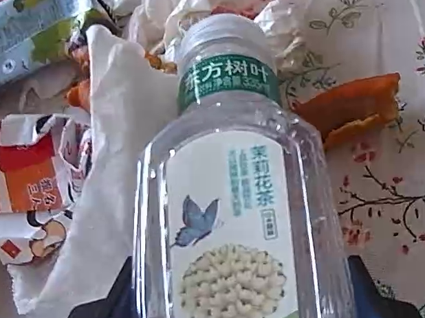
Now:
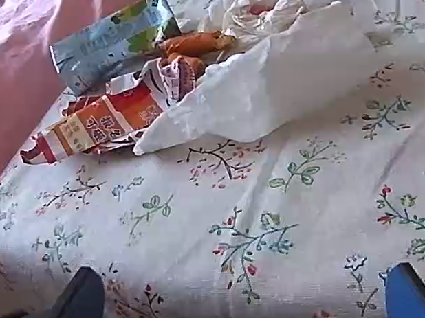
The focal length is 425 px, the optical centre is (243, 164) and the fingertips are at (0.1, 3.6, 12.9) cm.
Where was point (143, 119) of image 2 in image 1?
[30, 198]
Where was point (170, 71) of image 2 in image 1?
[64, 141]
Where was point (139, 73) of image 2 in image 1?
[44, 122]
